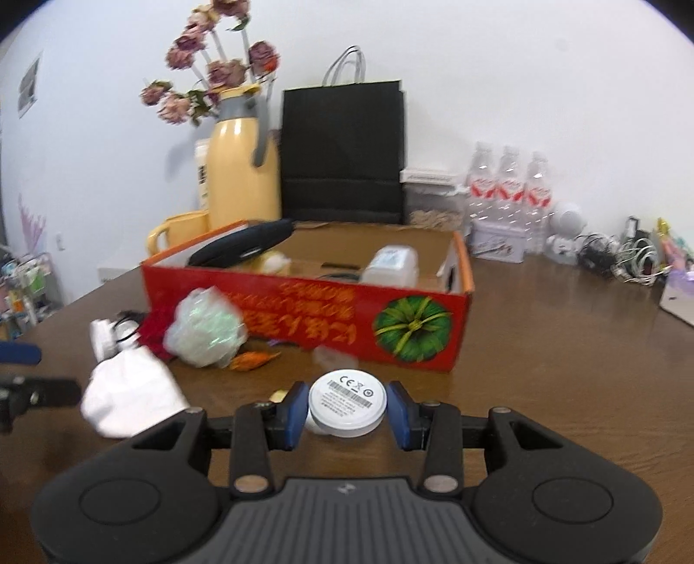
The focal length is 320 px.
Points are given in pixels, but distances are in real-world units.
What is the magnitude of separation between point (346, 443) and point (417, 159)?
635 millimetres

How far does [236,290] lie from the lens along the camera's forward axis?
26.9 centimetres

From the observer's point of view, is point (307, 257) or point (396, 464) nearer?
point (396, 464)

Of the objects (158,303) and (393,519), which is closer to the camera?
(393,519)

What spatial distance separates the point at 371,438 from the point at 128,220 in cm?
115.7

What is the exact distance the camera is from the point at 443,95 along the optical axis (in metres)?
0.56

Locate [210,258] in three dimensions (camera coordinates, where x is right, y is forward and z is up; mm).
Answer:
(-136, 295, 54)

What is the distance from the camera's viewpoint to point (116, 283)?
0.45 metres

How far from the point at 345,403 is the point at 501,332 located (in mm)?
239

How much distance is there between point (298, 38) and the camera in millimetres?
566

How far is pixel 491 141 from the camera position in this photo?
577mm

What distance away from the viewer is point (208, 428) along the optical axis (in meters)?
0.09

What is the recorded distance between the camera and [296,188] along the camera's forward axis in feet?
2.06

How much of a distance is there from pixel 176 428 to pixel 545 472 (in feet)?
0.31

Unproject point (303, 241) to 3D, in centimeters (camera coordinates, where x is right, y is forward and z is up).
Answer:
(-6.7, 48.0, 10.9)

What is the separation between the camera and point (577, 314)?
0.35 metres

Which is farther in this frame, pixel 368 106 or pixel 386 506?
pixel 368 106
